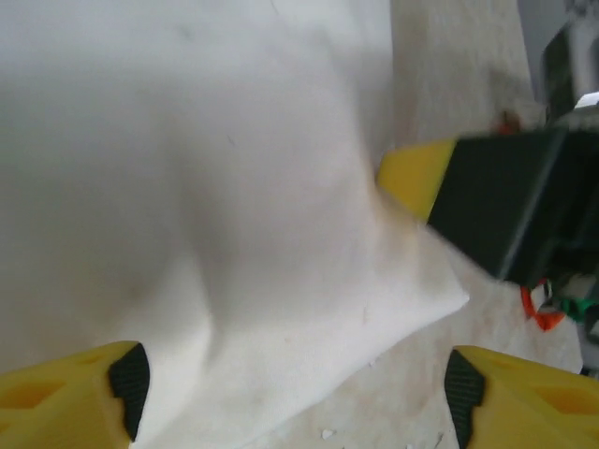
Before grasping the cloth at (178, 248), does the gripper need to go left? yes
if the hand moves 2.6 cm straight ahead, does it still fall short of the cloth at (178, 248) yes
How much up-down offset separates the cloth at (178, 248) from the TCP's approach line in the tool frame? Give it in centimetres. 0.4 cm up
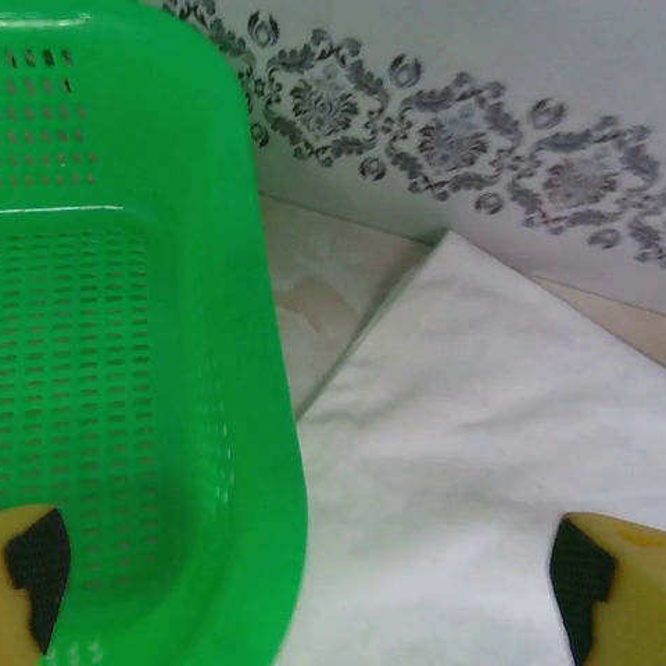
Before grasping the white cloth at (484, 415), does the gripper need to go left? no
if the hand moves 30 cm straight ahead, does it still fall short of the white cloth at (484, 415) no
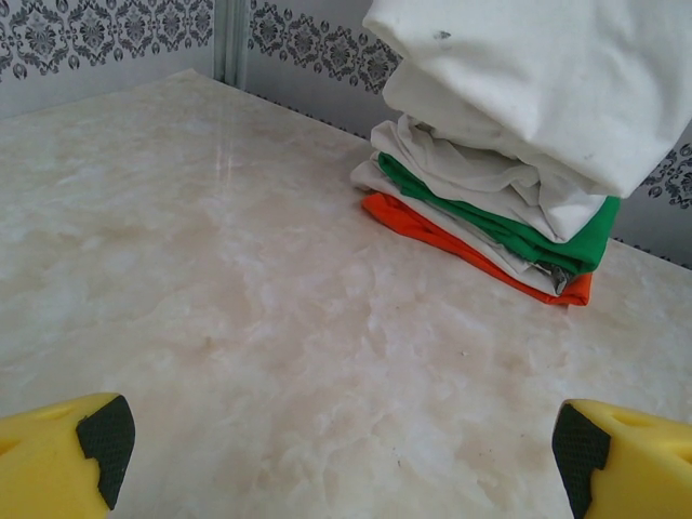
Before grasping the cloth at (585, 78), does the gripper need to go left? no
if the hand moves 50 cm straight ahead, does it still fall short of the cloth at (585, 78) no
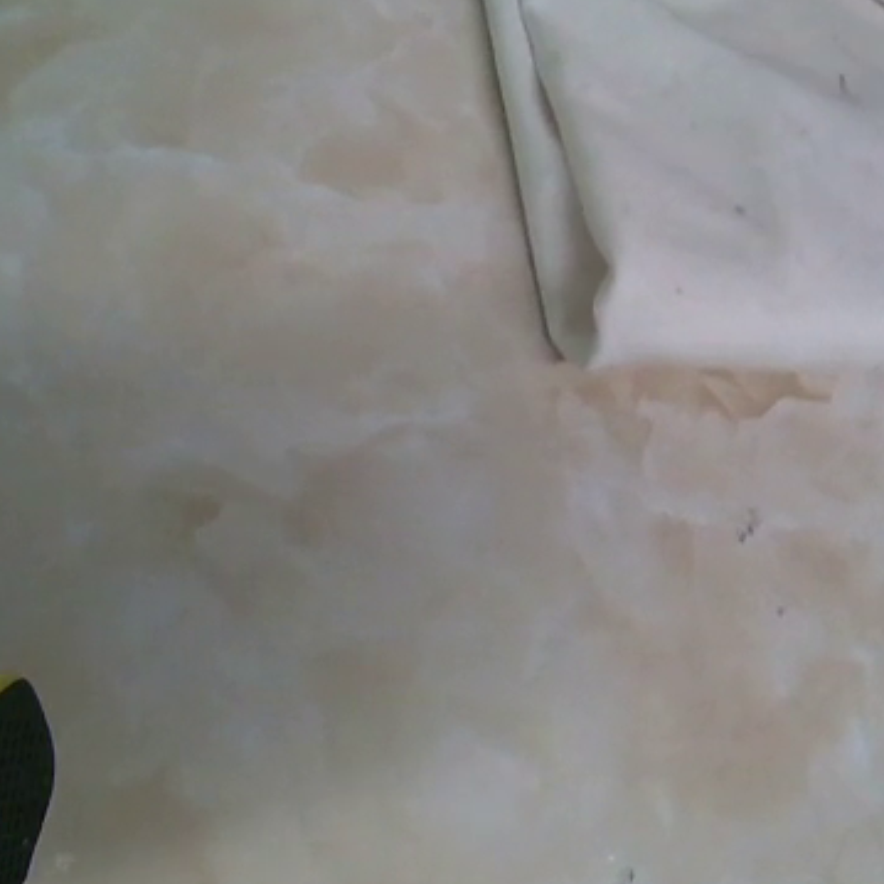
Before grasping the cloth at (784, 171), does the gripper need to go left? no
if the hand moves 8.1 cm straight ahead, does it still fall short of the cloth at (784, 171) yes
